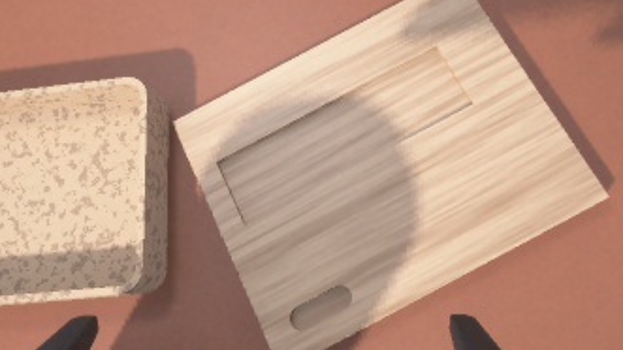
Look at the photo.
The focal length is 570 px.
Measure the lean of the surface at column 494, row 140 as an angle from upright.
90°.
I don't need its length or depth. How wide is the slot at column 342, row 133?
27mm.
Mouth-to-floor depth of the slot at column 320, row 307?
4mm.
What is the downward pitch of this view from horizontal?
75°.
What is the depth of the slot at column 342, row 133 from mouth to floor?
4mm.
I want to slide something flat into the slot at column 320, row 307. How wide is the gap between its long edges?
8mm.
